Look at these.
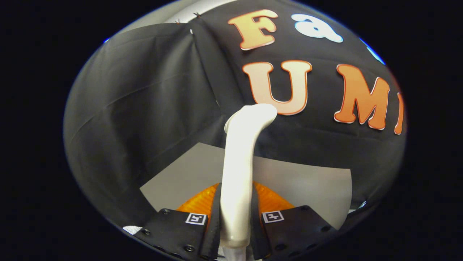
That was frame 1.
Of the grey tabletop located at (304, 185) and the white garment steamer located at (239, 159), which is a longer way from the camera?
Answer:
the grey tabletop
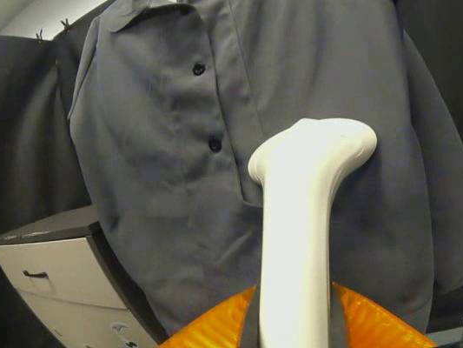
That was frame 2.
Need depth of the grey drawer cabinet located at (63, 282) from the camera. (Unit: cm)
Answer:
46.4 cm
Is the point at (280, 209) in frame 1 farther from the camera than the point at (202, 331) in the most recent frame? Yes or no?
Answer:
no
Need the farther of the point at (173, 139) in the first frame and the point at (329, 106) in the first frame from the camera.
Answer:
the point at (173, 139) in the first frame
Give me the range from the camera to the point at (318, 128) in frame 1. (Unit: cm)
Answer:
51.8 cm
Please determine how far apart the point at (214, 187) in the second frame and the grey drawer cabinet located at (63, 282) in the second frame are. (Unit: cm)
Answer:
43.9 cm
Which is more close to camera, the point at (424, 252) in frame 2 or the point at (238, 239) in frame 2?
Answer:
the point at (424, 252) in frame 2
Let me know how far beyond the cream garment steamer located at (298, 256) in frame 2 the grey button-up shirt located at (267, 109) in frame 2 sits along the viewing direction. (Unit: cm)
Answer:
15.2 cm
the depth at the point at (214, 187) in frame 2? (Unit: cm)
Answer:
29.6 cm
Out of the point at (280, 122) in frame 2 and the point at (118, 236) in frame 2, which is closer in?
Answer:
the point at (280, 122) in frame 2
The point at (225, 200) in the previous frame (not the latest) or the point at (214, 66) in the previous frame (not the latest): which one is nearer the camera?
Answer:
the point at (225, 200) in the previous frame (not the latest)
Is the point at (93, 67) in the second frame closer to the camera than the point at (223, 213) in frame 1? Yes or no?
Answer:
no
